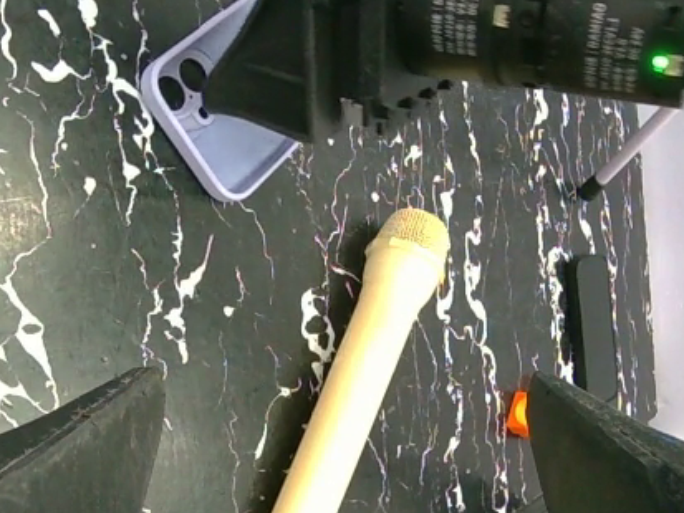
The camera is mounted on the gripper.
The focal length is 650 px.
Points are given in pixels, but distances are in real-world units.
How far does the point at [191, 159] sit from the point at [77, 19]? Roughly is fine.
About 75 millimetres
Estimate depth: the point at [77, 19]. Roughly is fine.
About 285 millimetres
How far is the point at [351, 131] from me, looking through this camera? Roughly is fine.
About 407 millimetres
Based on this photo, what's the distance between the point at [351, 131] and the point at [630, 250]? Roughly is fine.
About 471 millimetres
